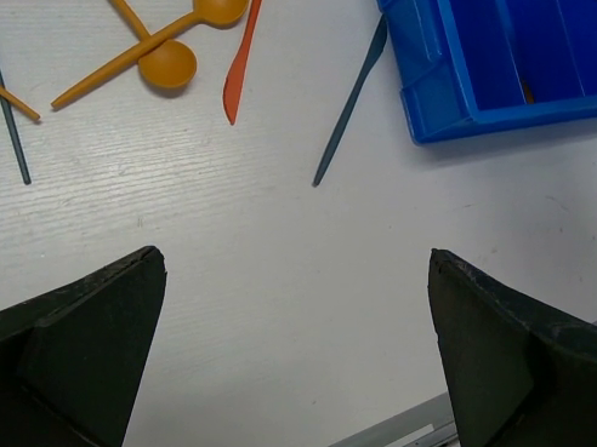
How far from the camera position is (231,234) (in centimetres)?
36.8

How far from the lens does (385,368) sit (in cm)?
40.4

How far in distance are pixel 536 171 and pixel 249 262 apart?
33.2 centimetres

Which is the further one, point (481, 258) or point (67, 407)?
point (481, 258)

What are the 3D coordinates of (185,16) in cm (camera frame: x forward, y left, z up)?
(36.7, 8.8, 16.2)

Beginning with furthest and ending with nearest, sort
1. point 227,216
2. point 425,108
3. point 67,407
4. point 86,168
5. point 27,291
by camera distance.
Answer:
point 425,108, point 227,216, point 86,168, point 27,291, point 67,407

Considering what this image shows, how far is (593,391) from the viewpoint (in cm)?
6.0

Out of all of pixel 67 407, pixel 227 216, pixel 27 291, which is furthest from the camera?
pixel 227 216

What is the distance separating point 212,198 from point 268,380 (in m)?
0.146

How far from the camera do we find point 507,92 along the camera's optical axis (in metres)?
0.433

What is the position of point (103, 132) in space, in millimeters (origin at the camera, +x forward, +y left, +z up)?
(342, 139, 65)

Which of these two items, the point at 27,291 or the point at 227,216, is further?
the point at 227,216

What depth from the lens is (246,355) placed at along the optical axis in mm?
363

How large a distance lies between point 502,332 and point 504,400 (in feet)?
0.042

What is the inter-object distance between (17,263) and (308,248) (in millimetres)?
206

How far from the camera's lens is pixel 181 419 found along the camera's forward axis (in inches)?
13.38

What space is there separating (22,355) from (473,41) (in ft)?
1.585

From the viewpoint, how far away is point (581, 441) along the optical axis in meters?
0.065

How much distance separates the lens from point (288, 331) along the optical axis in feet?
1.235

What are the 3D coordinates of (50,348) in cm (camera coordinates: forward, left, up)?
(8.8, 4.5, -2.3)

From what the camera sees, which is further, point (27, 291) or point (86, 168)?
point (86, 168)

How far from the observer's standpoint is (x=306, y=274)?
38.8 cm

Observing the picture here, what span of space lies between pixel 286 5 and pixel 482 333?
1.246ft
